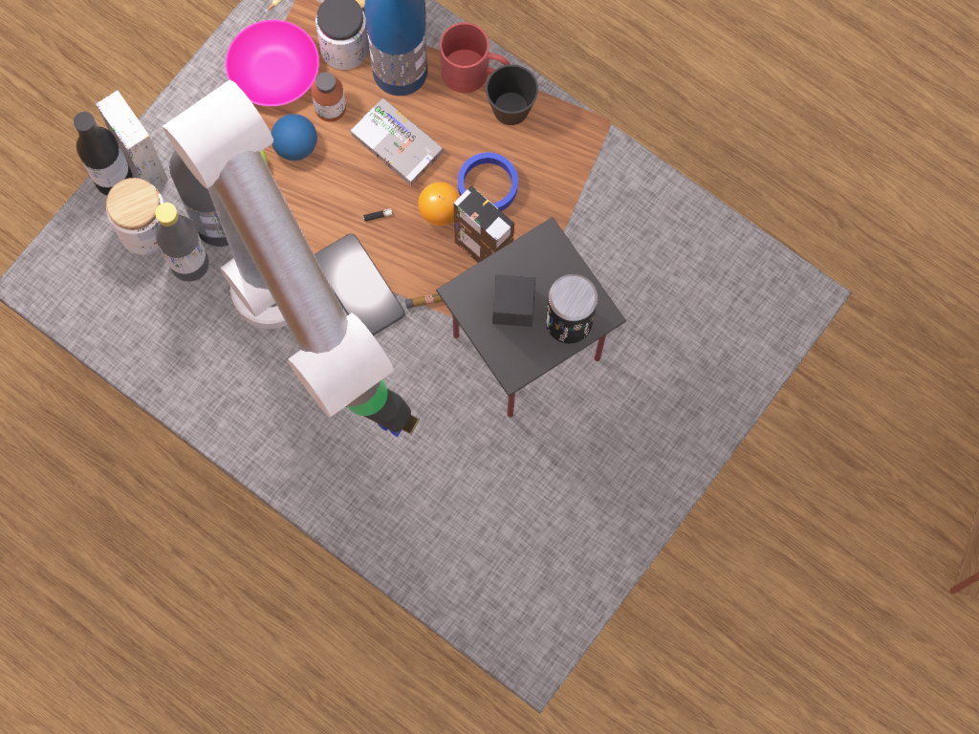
(1) how far is the can at (571, 309) from the mug at (466, 57) in real life
Solution: roughly 2.1 ft
(2) how far is the spot at pixel (326, 46) from the bottle at (328, 97) in real life
Solution: roughly 0.3 ft
(3) how far is the spot at pixel (266, 63) from the spot at pixel (323, 500) in real life
Solution: roughly 2.3 ft
(4) how far is the spot at pixel (144, 201) from the spot at pixel (235, 261) in real life
Solution: roughly 0.7 ft
(5) how far is the spot at pixel (41, 138) from the spot at pixel (454, 8) in real life
Solution: roughly 2.8 ft
(6) What distance is the bottle at (328, 97) from the camera at?
Solution: roughly 9.5 ft
